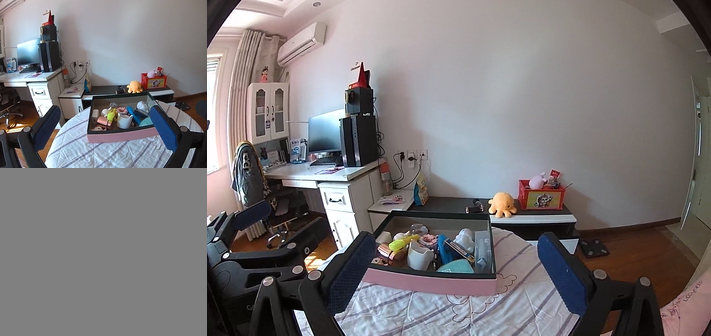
true distance the white desk at (24, 78) to the yellow-green bottle at (111, 114): 1.172 meters
less depth (the white desk at (24, 78) vs the yellow-green bottle at (111, 114)): the yellow-green bottle
the white cup at (124, 120)–the blue tube at (131, 112) distance: 0.072 meters
